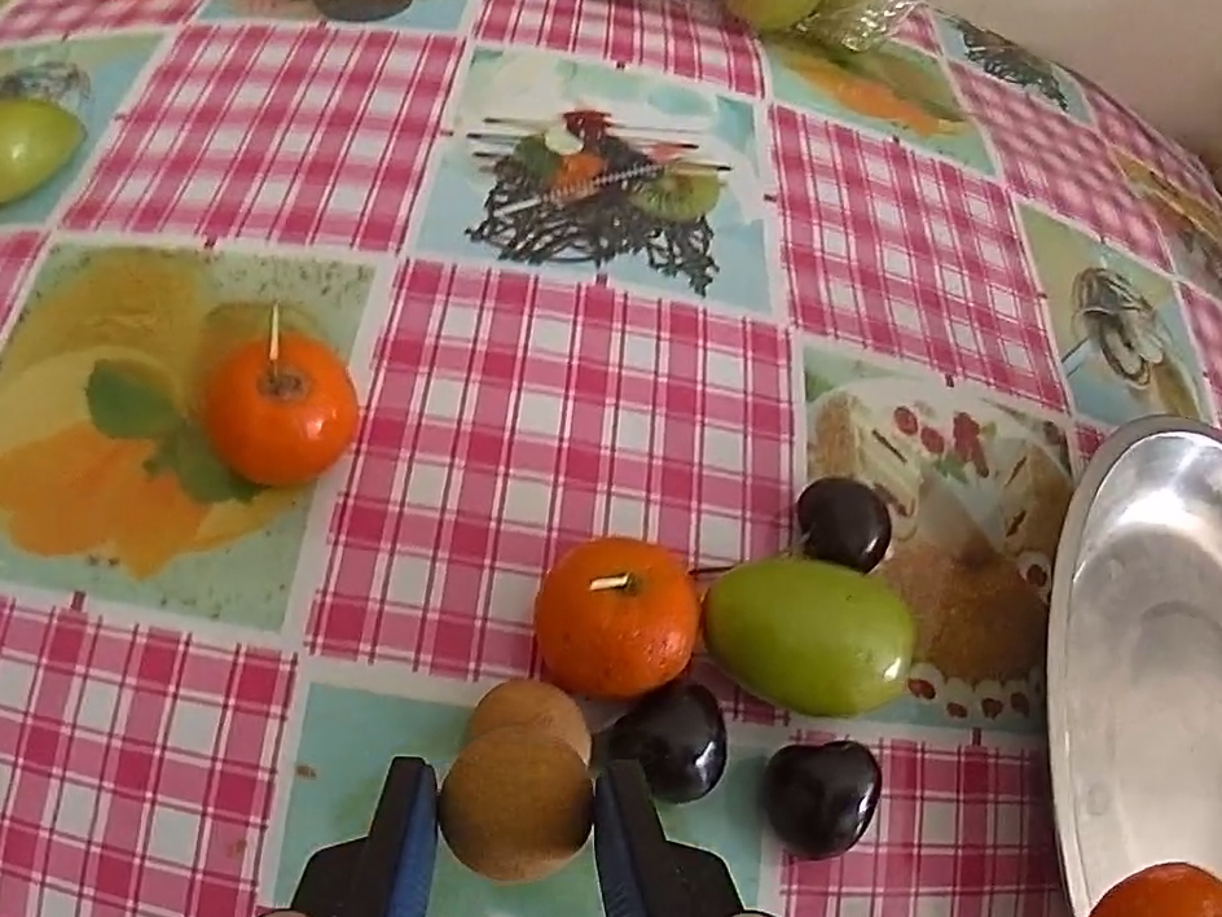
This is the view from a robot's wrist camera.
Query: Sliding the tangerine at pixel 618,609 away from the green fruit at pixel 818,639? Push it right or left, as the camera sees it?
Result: left
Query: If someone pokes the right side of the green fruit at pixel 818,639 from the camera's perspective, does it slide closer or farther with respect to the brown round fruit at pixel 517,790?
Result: closer
